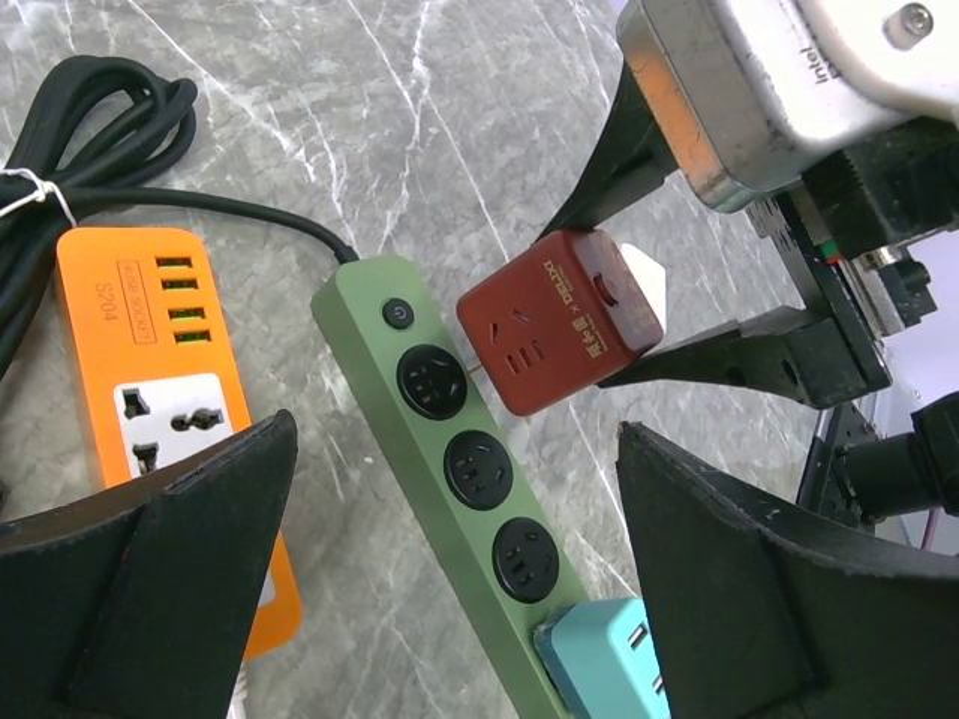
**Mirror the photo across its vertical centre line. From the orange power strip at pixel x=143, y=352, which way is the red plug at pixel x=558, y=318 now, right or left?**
left

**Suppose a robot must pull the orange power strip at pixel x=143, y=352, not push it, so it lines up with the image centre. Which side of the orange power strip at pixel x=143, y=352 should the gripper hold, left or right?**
right

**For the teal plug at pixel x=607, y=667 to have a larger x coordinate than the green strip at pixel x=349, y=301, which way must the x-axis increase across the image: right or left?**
right

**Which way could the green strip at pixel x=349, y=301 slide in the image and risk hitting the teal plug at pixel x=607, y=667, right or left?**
right

